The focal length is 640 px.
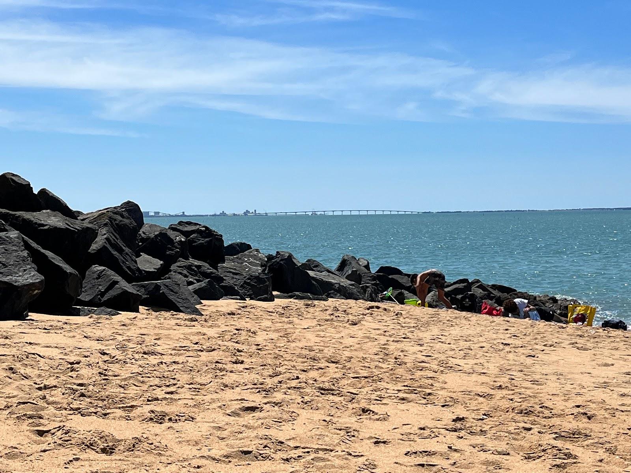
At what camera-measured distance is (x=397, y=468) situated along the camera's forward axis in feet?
16.1

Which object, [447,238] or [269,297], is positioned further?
[447,238]

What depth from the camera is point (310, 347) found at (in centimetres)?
883

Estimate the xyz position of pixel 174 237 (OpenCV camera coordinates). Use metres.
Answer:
(-3.42, 0.02, 15.65)

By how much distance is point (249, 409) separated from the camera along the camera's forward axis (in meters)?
6.06

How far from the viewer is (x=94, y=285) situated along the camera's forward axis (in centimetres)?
1070

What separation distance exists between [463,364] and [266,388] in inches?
117

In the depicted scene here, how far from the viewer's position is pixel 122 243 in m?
12.9

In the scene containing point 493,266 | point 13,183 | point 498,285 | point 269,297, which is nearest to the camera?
point 13,183

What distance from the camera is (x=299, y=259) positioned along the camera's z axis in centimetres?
4300

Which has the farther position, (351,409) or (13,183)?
(13,183)

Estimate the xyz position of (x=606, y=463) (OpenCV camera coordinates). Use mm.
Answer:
(2314, 1806, 5113)

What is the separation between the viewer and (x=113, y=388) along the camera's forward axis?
20.5 feet

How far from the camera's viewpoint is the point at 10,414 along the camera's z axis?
5.31 meters

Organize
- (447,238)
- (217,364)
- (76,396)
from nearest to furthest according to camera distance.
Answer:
(76,396) → (217,364) → (447,238)

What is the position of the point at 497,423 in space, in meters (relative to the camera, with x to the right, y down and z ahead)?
(1.72, 1.76, 6.06)

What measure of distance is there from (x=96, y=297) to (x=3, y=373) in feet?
14.1

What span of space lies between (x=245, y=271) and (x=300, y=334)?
619 centimetres

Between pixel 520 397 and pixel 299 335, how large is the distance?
3.74 meters

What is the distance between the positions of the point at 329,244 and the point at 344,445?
5899cm

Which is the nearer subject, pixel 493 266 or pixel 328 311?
pixel 328 311

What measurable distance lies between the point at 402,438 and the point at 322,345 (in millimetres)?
3554

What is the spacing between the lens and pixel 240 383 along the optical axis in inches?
270
